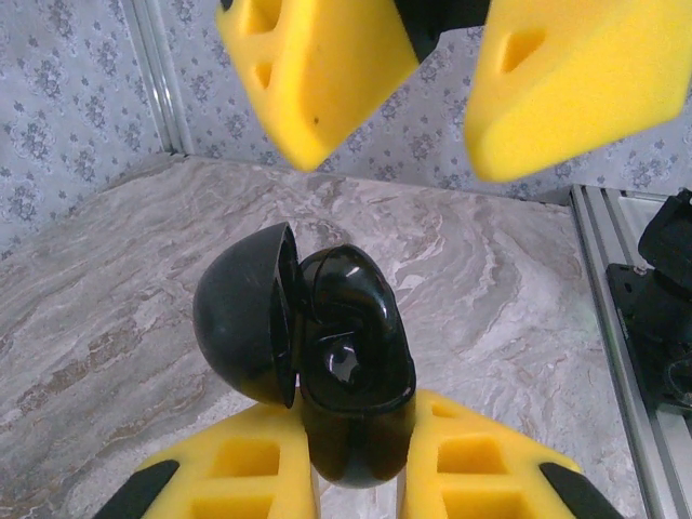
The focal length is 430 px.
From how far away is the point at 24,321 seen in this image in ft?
1.46

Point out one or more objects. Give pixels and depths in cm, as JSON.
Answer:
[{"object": "black charging case", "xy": [351, 396], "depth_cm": 6.7}]

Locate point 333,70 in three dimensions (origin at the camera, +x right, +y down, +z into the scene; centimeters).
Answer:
(-0.4, -4.2, 9.3)

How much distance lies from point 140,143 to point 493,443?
84.0 cm

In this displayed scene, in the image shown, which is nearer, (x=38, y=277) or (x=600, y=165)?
(x=38, y=277)

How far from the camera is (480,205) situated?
2.068 ft

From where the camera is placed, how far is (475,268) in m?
0.52

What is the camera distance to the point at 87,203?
631 millimetres

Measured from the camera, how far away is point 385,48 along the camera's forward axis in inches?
4.32

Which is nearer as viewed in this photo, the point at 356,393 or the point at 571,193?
the point at 356,393

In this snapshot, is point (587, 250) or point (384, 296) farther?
point (587, 250)

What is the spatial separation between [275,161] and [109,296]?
0.43 metres

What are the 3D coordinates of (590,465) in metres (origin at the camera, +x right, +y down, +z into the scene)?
(0.189, 0.162, 0.331)

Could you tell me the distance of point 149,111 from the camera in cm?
77.1

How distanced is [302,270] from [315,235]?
19.29 inches

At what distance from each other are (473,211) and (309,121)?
1.848 feet

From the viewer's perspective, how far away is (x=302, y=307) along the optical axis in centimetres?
8.0

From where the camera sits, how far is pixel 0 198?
539mm
